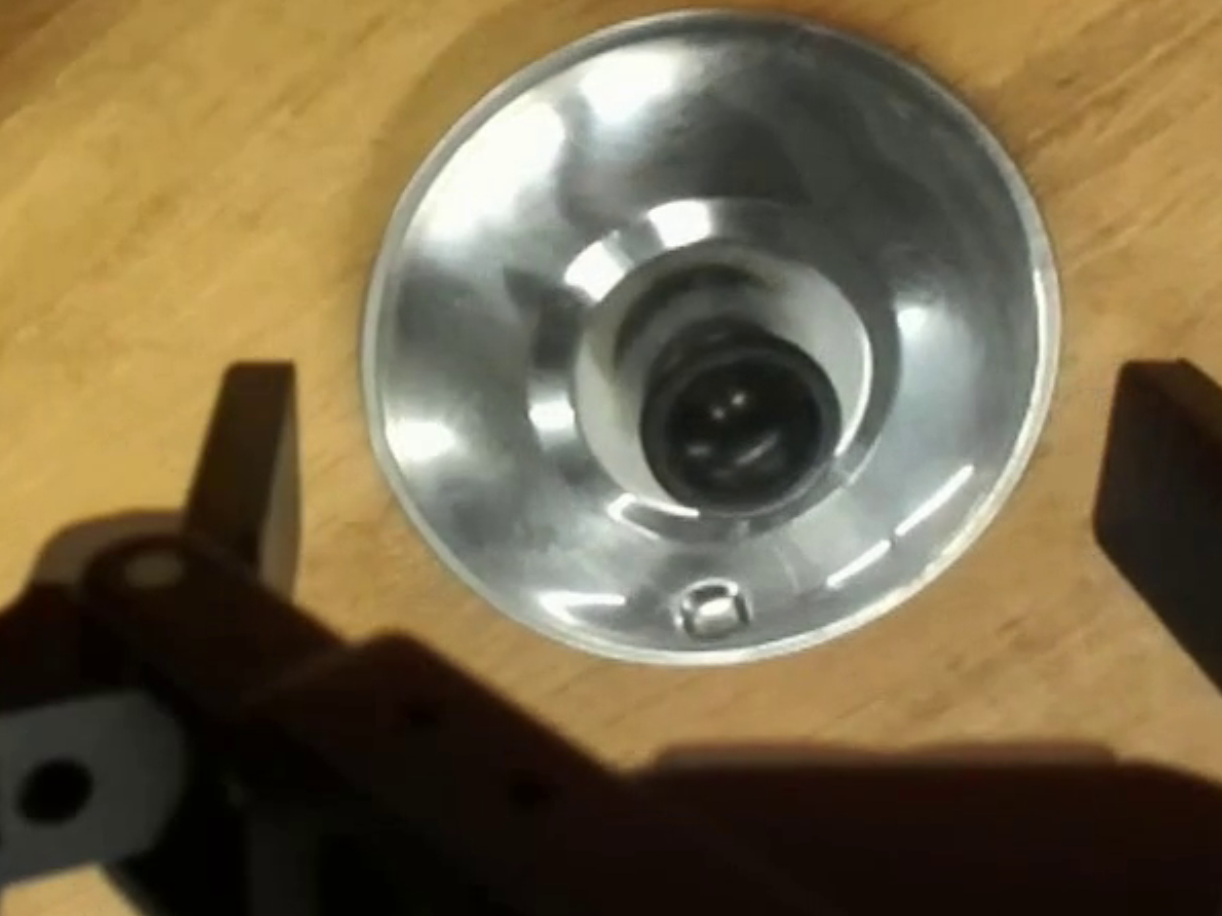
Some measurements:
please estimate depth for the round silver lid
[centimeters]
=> 19.5 centimetres
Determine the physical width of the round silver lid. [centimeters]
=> 9.4 centimetres
